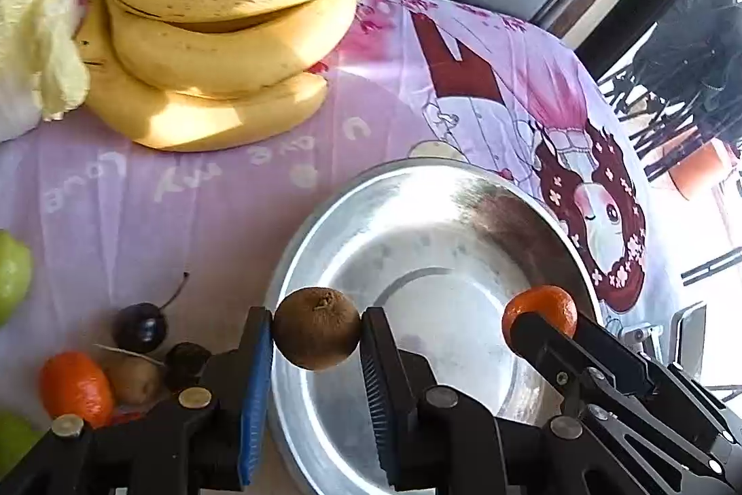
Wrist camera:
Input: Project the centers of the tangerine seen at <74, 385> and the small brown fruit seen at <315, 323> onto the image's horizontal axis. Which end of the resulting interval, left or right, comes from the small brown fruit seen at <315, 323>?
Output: Right.
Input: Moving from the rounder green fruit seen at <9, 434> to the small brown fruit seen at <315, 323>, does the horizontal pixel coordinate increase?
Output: Yes.
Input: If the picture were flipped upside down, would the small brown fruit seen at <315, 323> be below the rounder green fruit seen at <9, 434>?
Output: Yes.
